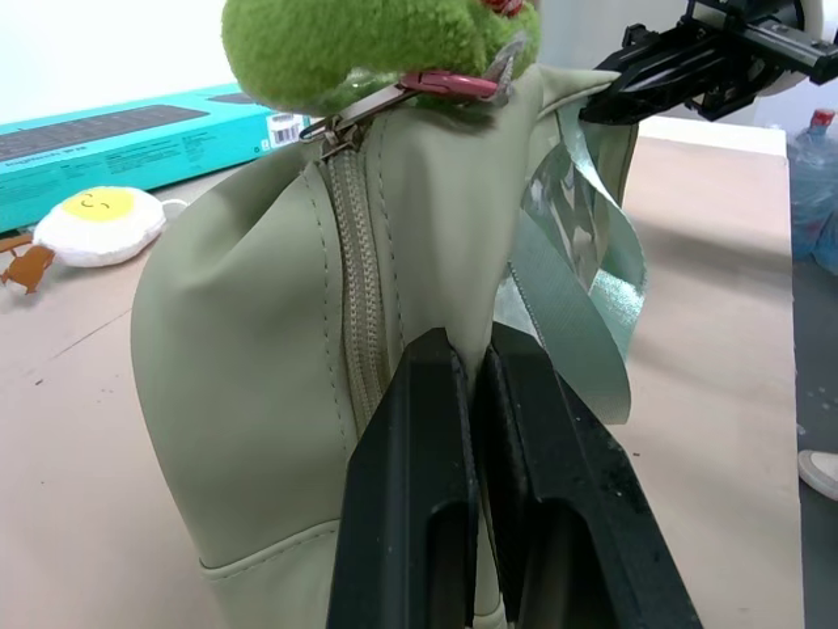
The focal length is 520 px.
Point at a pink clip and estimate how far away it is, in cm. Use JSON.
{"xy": [435, 81], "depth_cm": 9.6}
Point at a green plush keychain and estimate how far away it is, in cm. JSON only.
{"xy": [304, 55], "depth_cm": 8.8}
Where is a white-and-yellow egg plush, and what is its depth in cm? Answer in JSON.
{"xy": [102, 226], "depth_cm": 36.2}
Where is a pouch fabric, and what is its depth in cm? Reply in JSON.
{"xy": [254, 419], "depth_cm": 10.7}
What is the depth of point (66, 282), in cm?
36.5
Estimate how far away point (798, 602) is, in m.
0.186
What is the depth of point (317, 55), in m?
0.089
